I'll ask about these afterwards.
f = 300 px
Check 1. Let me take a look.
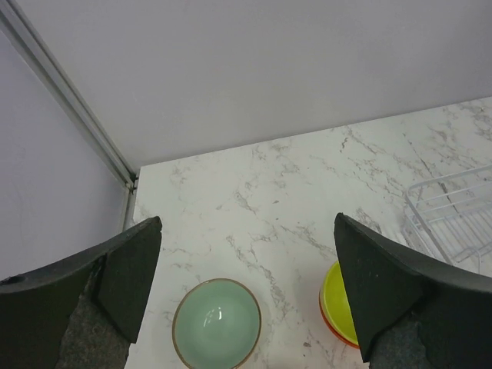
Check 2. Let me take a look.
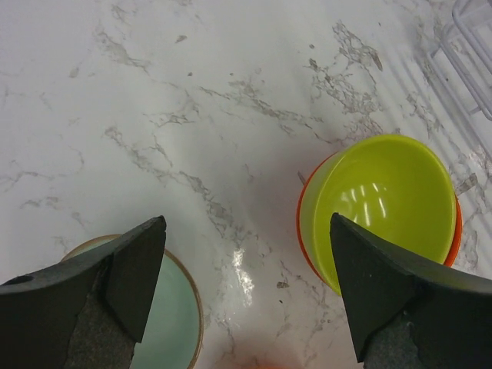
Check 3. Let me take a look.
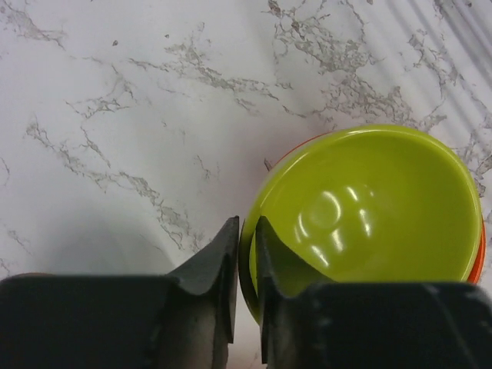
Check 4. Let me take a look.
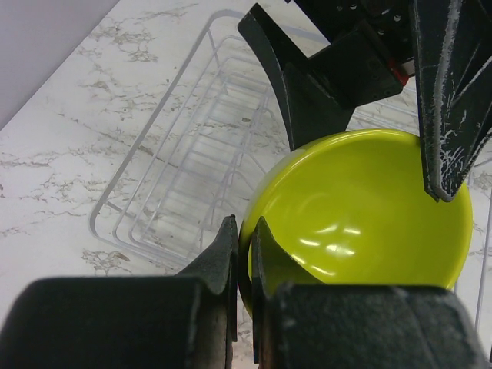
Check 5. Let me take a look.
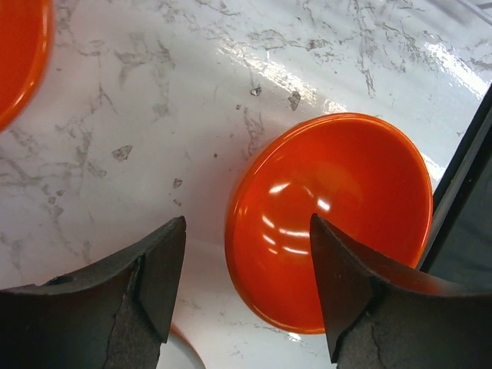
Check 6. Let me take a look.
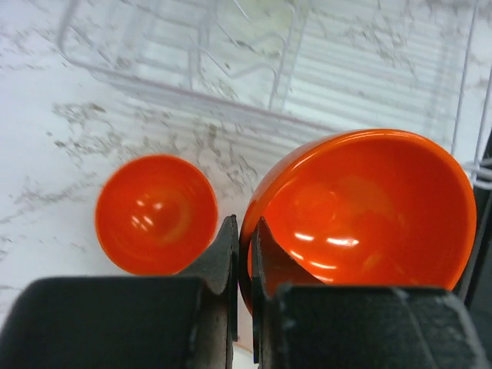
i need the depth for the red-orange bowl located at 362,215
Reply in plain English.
The camera is 0.172 meters from the red-orange bowl located at 362,215.

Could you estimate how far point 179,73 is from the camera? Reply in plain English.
It's roughly 0.352 meters from the lens.

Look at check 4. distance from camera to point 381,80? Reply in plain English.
About 0.188 meters.

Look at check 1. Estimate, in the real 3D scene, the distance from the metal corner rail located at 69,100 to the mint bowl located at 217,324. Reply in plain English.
I'd say 0.458 meters.

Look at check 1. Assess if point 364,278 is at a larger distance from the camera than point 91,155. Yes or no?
No.

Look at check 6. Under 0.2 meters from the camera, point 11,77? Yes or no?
No.

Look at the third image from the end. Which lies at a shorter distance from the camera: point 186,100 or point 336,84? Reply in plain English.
Point 336,84 is closest.

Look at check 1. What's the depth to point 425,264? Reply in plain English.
Maybe 0.085 meters.

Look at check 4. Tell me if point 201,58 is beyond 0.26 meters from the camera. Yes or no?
Yes.

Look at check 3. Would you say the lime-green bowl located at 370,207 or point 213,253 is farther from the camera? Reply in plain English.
That's the lime-green bowl located at 370,207.

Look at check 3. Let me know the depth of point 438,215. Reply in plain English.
Roughly 0.145 meters from the viewpoint.

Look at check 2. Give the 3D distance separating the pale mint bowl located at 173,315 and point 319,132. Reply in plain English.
Around 0.205 meters.

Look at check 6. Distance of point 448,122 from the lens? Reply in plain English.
Close to 0.351 meters.

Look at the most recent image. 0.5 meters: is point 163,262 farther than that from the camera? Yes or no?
No.

